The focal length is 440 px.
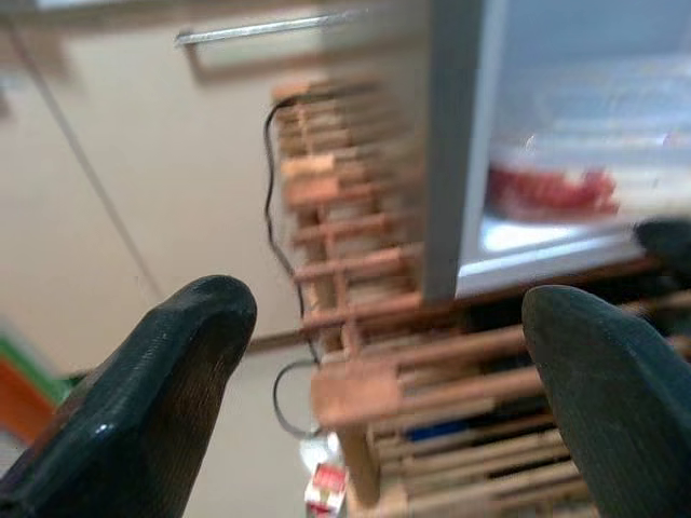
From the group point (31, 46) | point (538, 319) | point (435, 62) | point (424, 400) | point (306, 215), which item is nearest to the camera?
point (538, 319)

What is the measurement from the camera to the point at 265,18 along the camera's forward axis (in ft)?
1.788

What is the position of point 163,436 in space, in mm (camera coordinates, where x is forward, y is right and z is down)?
(63, -27, 26)

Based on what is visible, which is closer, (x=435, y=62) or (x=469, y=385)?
(x=435, y=62)

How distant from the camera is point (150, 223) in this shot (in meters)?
0.726

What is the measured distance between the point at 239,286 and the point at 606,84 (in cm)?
33.0

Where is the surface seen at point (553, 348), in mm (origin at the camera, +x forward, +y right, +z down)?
(90, 42, 19)

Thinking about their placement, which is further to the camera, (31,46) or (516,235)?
(31,46)

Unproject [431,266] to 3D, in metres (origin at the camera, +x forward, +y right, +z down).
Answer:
(0.269, 0.050, 0.005)

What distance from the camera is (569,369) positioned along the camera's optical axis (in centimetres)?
8.3

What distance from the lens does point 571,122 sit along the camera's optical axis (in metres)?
0.293

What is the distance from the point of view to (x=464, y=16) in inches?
6.80

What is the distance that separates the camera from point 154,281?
0.813 metres

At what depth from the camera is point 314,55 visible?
58.4 cm

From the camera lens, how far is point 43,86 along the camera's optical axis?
21.83 inches

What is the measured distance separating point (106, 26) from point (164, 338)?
60.1 cm

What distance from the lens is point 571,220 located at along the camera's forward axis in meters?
0.285

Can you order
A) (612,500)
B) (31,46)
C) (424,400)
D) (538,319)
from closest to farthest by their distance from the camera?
1. (612,500)
2. (538,319)
3. (424,400)
4. (31,46)

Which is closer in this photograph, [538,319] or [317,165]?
[538,319]

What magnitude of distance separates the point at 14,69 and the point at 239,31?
28.1cm

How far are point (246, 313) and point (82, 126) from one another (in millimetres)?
640

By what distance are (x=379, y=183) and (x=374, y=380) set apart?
16.9 cm

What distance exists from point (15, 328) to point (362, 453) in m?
0.841
